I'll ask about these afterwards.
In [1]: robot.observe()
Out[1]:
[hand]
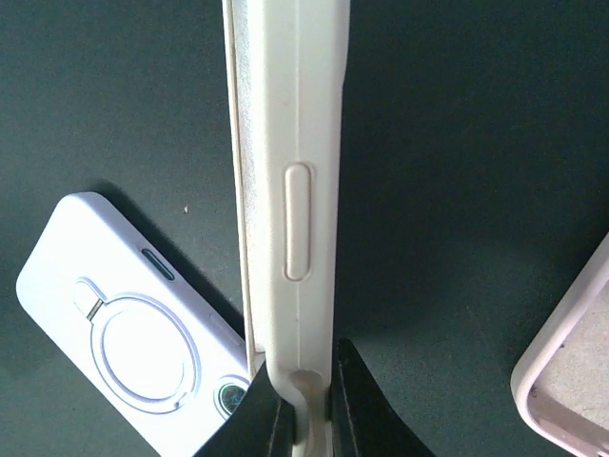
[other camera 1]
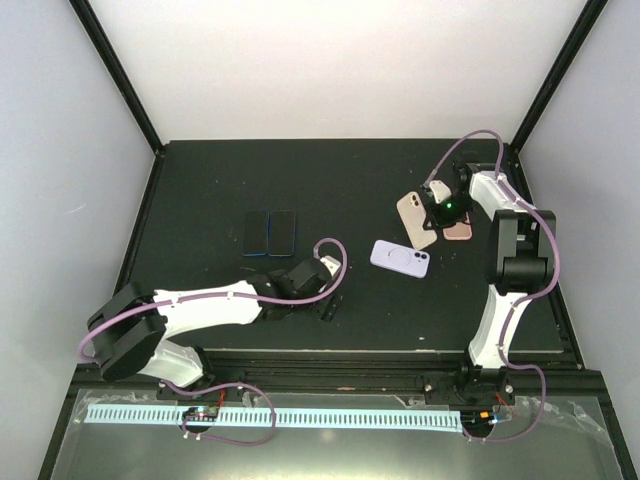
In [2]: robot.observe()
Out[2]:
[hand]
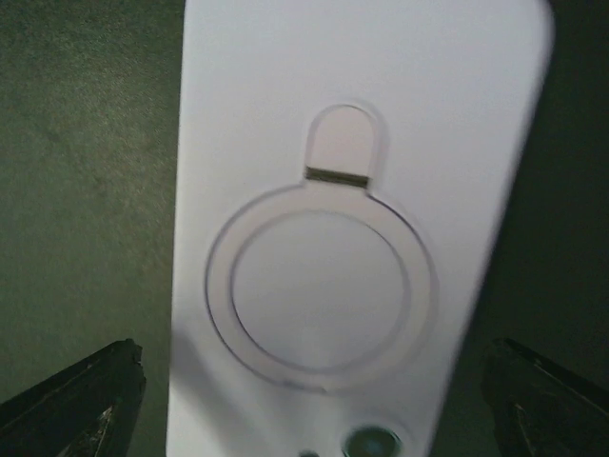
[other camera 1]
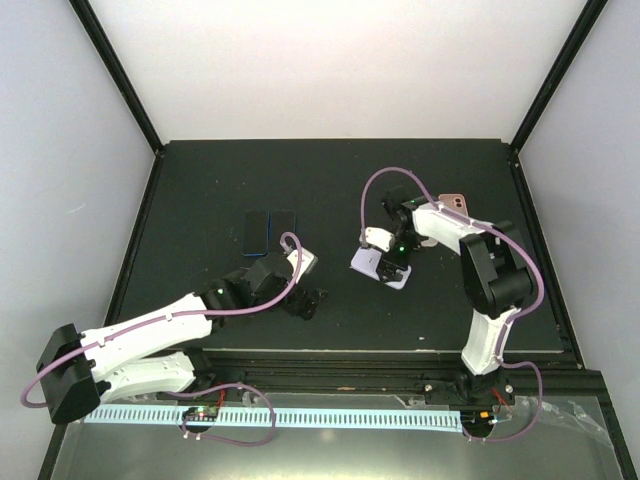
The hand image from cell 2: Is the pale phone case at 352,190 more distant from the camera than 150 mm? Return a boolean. False
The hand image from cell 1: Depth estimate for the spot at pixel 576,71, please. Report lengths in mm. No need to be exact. Looks like 105 mm.
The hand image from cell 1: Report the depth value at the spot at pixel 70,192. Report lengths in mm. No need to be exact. The spot at pixel 70,192 sits about 176 mm away.
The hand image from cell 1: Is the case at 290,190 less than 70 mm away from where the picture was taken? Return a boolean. True
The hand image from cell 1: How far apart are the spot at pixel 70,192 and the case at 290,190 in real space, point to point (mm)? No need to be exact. I get 164 mm.
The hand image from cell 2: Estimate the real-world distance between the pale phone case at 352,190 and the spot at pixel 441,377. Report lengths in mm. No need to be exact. Around 58 mm, point to point.
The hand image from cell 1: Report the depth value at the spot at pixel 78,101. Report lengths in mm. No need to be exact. The spot at pixel 78,101 sits about 164 mm away.
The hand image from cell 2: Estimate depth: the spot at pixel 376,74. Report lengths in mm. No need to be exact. The spot at pixel 376,74 sits about 87 mm away.
